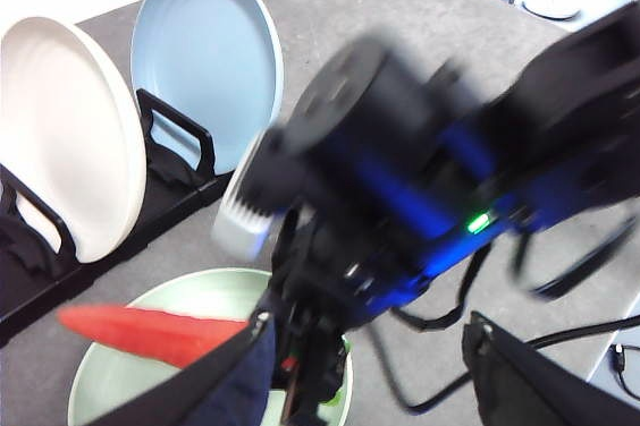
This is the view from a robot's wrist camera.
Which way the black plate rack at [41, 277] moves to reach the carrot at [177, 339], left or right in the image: right.
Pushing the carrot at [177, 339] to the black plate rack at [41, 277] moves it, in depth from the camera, farther
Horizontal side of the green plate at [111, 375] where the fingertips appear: right
